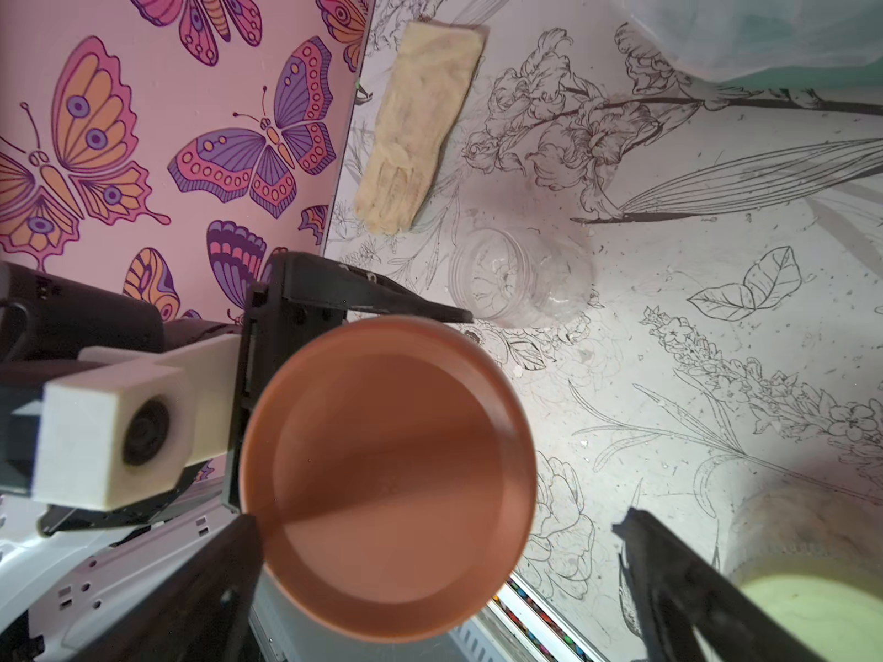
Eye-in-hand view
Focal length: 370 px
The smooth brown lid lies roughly 19 mm from the fingertips.
